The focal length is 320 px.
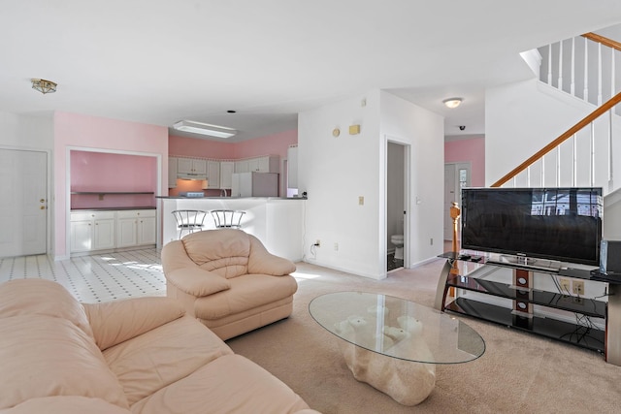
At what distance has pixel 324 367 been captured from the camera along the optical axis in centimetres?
213

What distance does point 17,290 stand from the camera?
1.37m

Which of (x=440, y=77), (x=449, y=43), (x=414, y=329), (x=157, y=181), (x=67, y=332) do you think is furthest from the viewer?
(x=157, y=181)

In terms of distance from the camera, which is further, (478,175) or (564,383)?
(478,175)

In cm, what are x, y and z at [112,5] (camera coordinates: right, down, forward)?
(-150, -152, 238)

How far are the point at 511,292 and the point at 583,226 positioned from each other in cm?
79

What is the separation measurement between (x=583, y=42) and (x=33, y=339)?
18.1ft

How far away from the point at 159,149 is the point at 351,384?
6.21 metres

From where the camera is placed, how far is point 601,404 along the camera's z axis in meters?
1.79

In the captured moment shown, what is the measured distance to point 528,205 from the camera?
2789 mm

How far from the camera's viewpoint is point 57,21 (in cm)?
262

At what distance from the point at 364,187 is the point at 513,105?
2.17m

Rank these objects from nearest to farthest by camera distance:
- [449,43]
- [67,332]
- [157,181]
1. [67,332]
2. [449,43]
3. [157,181]

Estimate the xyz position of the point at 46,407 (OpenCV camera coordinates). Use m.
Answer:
(-0.58, 0.44, 0.70)

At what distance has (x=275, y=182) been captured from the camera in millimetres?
7113

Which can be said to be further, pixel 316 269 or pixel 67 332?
pixel 316 269

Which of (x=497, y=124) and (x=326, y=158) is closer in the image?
(x=497, y=124)

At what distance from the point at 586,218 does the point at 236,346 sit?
9.59 ft

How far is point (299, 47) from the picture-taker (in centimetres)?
306

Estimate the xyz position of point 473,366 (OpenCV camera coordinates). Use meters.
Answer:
(1.12, 1.10, 2.17)

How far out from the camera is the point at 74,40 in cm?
294

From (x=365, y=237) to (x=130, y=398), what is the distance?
3.64 meters

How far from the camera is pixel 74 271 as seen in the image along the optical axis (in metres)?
4.75
